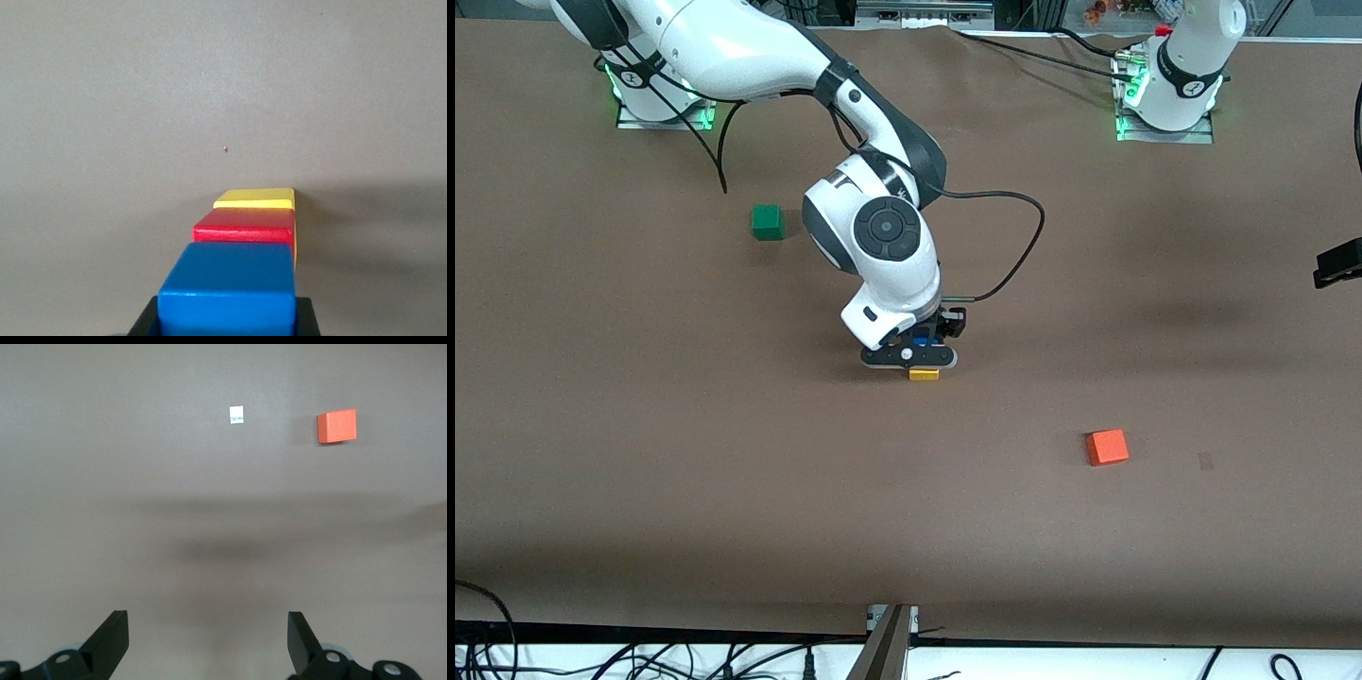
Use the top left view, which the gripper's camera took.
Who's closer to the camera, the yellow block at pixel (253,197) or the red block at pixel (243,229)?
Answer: red block
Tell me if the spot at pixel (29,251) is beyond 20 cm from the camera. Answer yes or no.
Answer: yes
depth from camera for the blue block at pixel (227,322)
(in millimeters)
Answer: 127
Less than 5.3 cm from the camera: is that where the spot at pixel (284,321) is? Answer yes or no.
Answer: no
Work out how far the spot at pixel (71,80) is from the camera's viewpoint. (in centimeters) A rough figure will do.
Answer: 30
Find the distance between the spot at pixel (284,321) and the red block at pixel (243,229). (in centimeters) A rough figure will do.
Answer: 5
